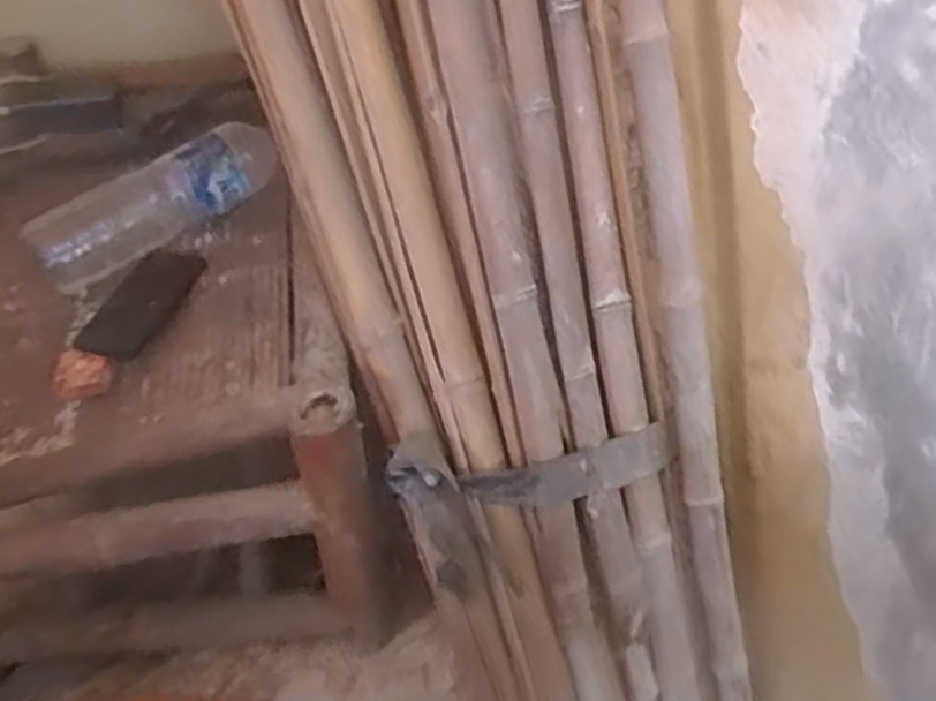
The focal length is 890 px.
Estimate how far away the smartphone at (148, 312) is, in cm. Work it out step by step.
Edge pixels: (186, 253), (100, 355)
Physical span parallel to the image plane ≈ 14.2 cm
Span in pixels = √((186 - 100)² + (355 - 253)²) = 133 px
Depth = focal length × physical span / span in pixels = 890 × 14.2 / 133 = 95.0 cm
